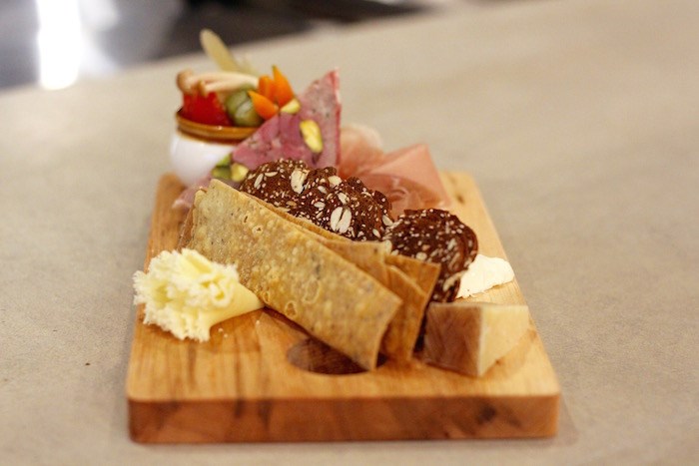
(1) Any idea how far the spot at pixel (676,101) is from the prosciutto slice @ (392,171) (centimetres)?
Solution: about 37.5 cm
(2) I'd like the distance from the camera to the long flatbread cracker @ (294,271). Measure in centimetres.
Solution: about 65.1 cm
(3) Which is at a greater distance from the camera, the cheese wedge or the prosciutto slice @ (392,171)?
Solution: the prosciutto slice
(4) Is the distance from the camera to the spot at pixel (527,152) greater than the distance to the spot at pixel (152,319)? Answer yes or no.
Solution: yes
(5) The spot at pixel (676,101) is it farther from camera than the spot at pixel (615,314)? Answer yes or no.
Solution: yes
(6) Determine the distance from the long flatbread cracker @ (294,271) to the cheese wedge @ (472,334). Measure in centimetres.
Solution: about 8.9 cm
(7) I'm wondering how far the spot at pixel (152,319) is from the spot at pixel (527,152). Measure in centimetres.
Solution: about 42.0 cm
